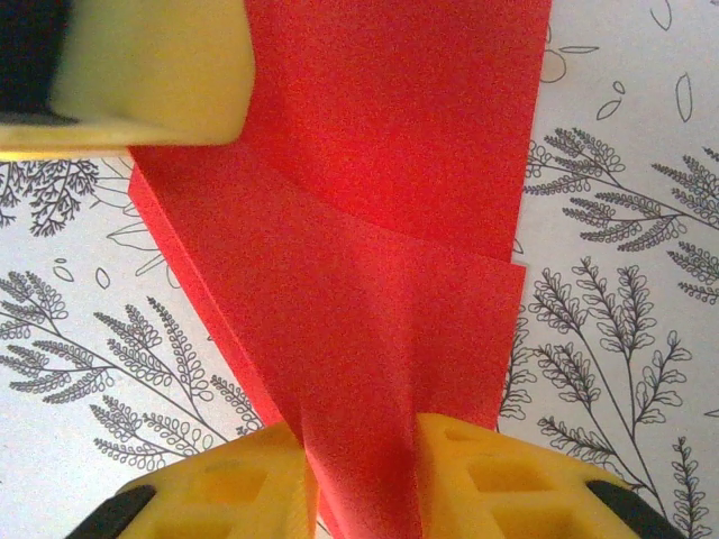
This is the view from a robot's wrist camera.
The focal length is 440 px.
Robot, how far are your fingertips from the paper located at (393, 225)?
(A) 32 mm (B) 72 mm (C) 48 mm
C

